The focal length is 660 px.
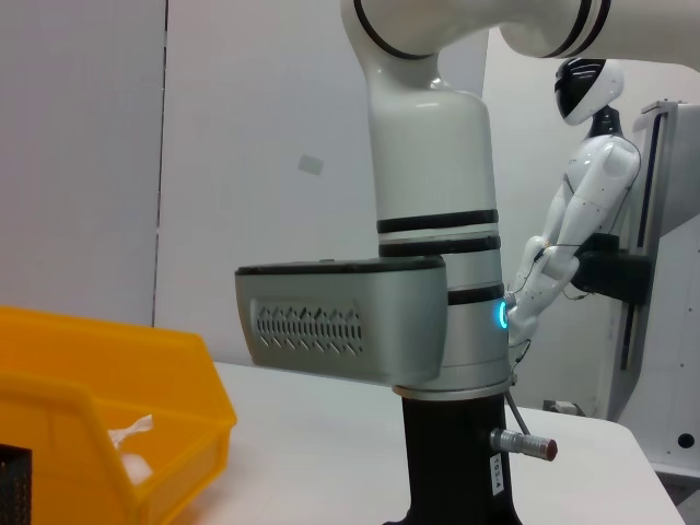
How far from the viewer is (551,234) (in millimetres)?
2024

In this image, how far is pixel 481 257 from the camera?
0.305 m

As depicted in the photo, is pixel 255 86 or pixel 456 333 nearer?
pixel 456 333

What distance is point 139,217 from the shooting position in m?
0.866

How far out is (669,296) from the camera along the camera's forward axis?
1.897 m

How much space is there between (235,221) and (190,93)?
176 mm

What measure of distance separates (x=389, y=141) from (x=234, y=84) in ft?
1.957

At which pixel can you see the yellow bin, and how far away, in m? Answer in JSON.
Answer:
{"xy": [165, 383], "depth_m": 0.508}

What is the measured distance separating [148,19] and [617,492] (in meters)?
0.751

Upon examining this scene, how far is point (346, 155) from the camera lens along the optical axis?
84.6 cm

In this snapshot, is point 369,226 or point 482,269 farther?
point 369,226

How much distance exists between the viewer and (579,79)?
195.0 centimetres

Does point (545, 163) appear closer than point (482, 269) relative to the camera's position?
No

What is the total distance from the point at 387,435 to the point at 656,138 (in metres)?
1.584

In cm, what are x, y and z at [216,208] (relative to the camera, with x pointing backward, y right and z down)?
(-88.3, -16.8, -7.6)

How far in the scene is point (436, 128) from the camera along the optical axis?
0.306 m

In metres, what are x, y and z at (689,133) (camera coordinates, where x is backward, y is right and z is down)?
(-1.838, 0.947, -0.360)

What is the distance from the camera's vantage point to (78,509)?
15.31 inches
